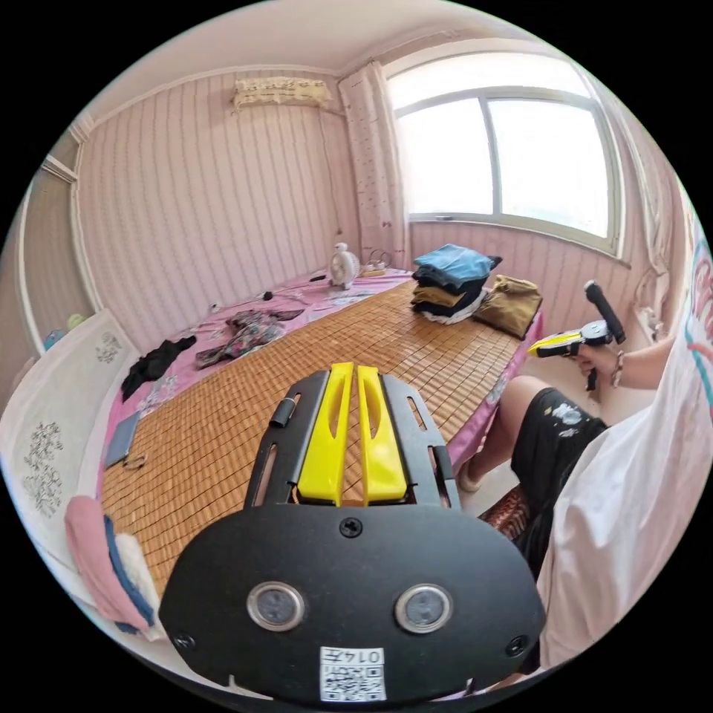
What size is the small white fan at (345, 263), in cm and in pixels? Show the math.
Real size ~ 25.4 cm
Edge pixels: (339, 286), (349, 251)
Apparent size = sqrt((349 - 339)**2 + (286 - 251)**2) = 36 px
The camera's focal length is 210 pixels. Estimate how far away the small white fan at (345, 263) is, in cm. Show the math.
Distance from the camera = focal length * real size / apparent size = 210 * 25.4 / 36 = 148.2 cm
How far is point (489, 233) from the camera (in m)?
1.32
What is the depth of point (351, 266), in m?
1.32
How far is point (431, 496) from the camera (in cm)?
5.9
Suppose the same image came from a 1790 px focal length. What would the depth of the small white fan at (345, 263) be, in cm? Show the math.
Distance from the camera = focal length * real size / apparent size = 1790 * 25.4 / 36 = 1262.9 cm
